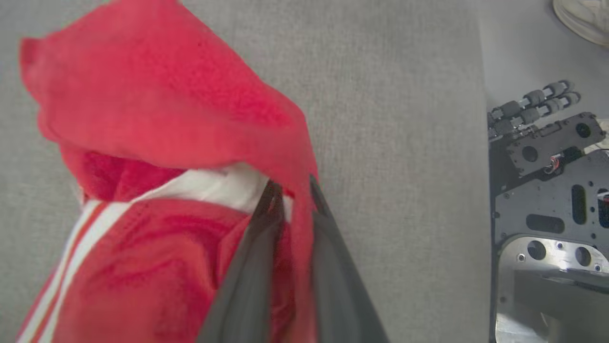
I'd like the distance from the camera to the spot at (x=473, y=108). Measure in cm.
Somewhere near 16.1 cm.

what depth is the spot at (x=56, y=253) at
Measure in cm.
12.6 cm.

What's the camera's distance to the spot at (x=438, y=23), in cm?
Somewhere near 17.7 cm.

i need the depth for the spot at (x=376, y=225)
Measure in cm.
The depth is 13.6 cm.

